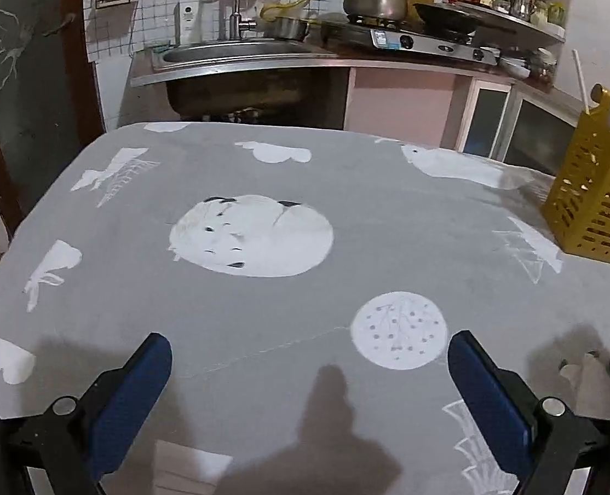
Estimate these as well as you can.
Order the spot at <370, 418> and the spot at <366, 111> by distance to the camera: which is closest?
The spot at <370, 418>
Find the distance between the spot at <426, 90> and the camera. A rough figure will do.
111 centimetres
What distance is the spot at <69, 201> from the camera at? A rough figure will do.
25 centimetres
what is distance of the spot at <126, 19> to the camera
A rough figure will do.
94 centimetres
